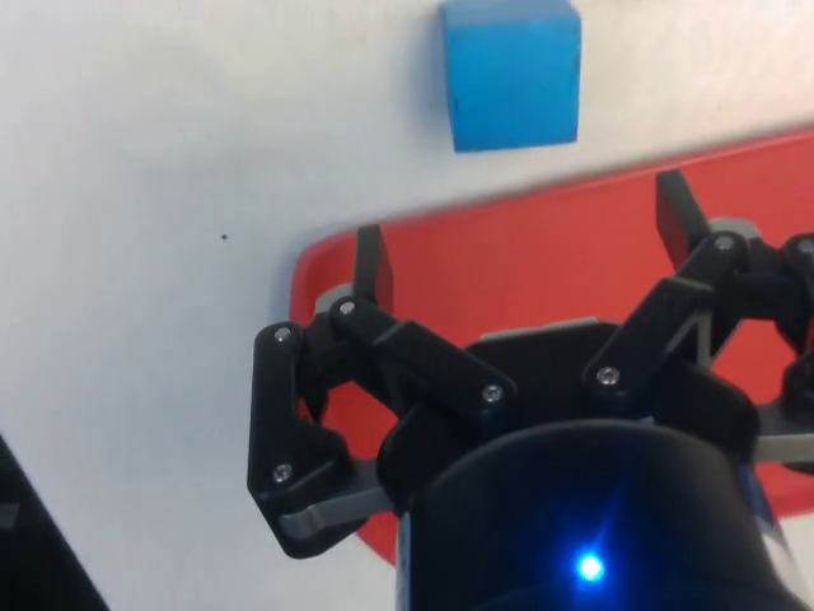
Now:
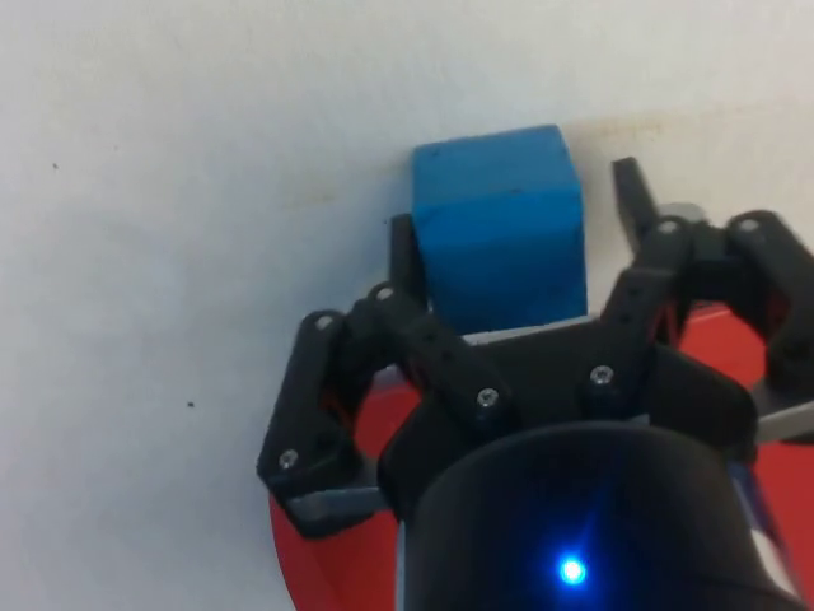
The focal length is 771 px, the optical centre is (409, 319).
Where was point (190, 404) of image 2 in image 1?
[223, 237]
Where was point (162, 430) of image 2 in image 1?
[195, 262]
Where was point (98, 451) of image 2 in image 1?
[136, 279]
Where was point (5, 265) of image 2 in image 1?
[80, 89]
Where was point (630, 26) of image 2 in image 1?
out of view
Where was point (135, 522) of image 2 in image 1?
[159, 354]
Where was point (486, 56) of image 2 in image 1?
out of view
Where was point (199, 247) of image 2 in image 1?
[250, 84]
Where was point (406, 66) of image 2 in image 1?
out of view
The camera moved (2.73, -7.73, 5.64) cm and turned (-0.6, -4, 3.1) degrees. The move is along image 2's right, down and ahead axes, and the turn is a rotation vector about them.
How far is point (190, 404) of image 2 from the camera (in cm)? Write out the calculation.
Same point in image 1: (223, 237)
Lens distortion: small
With the camera's turn undone = (223, 237) rotated by (0.6, 4, -3.1) degrees = (275, 239)
Parallax in y = 239 - 404 = -165 px
Pixels from centre = 239 - 319 = -80 px
Depth = (focal length × move down - pixels from centre × move ahead) / parallax = (771 × (-7.73) - (-80) × 5.64) / (-165) = (-5959.83 - (-451.2)) / (-165) = -5508.63 / (-165) = 33.4 cm
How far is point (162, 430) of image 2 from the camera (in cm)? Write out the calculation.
Same point in image 1: (195, 262)
Lens distortion: small
With the camera's turn undone = (195, 262) rotated by (0.6, 4, -3.1) degrees = (249, 265)
Parallax in y = 265 - 430 = -165 px
Pixels from centre = 265 - 319 = -54 px
Depth = (focal length × move down - pixels from centre × move ahead) / parallax = (771 × (-7.73) - (-54) × 5.64) / (-165) = (-5959.83 - (-304.56)) / (-165) = -5655.27 / (-165) = 34.3 cm
